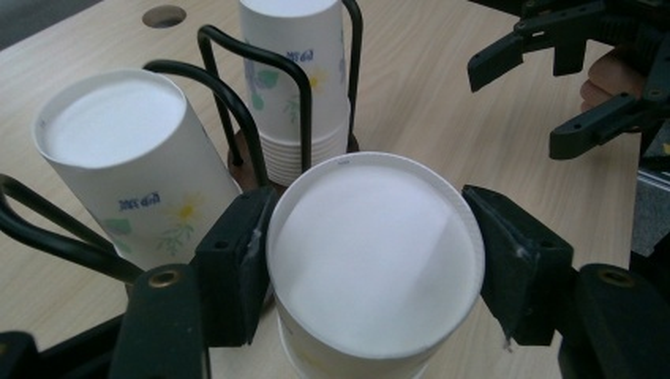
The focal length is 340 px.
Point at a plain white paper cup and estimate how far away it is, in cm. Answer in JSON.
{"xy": [375, 245], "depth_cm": 7.4}
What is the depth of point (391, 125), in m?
0.321
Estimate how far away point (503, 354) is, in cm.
21.5
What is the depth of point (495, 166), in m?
0.300
